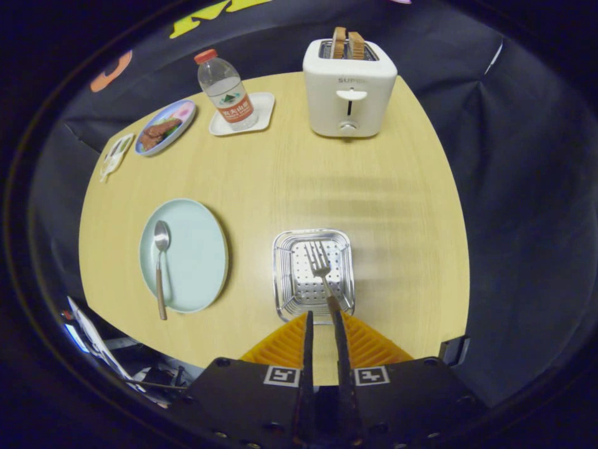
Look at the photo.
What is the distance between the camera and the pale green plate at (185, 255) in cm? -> 30.8
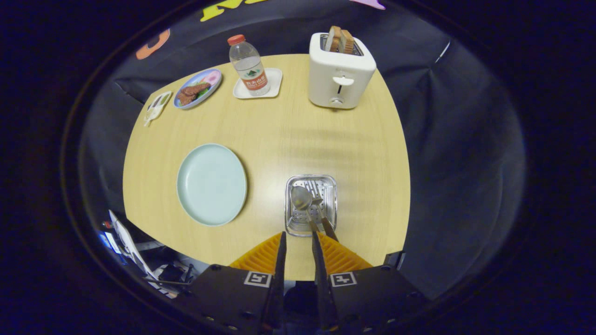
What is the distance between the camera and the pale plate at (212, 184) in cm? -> 31.2
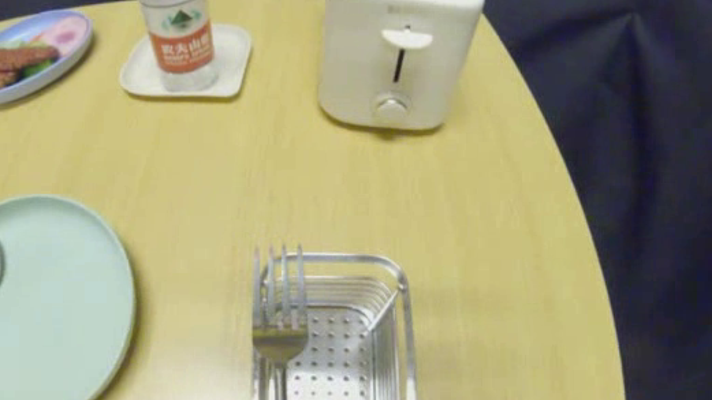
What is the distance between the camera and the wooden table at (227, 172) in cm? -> 37.6
